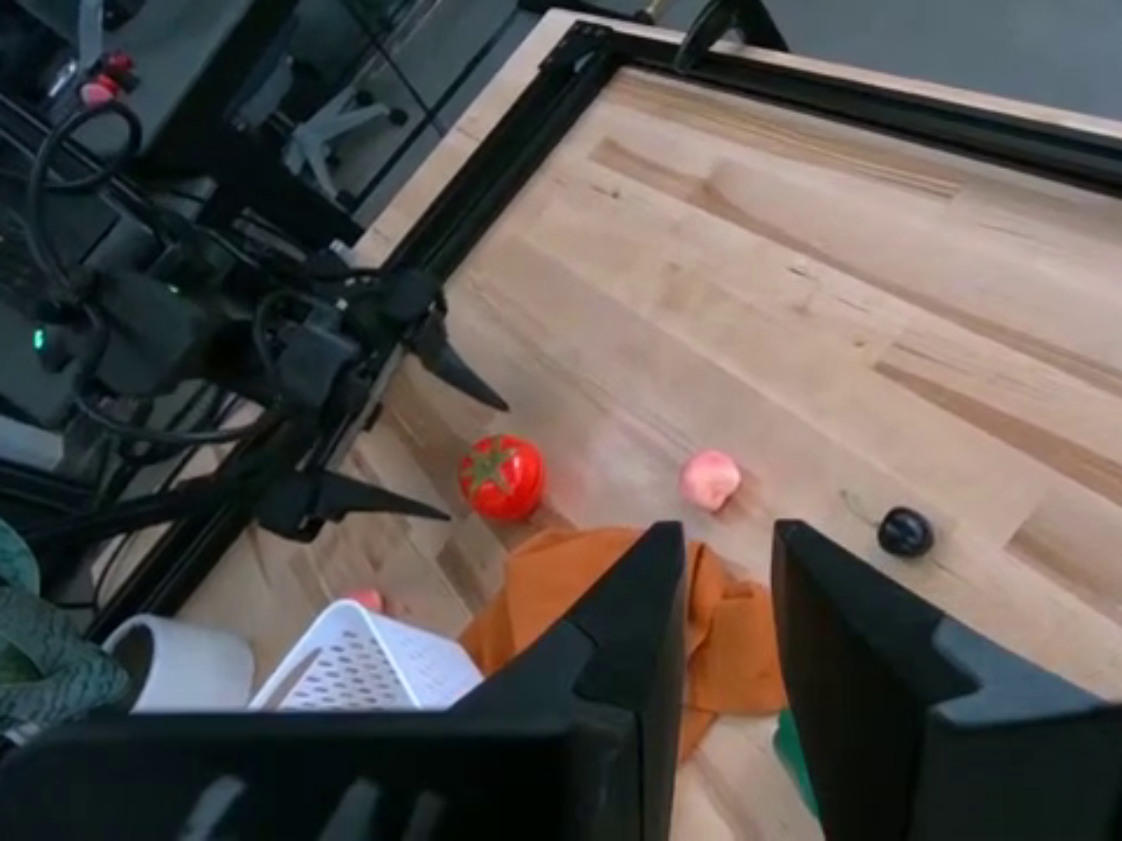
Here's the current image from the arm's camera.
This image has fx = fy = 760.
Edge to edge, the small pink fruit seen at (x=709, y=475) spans 1.2 inches.
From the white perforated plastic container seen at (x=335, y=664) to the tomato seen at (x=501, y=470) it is 5.7 inches.
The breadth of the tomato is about 2.1 inches.
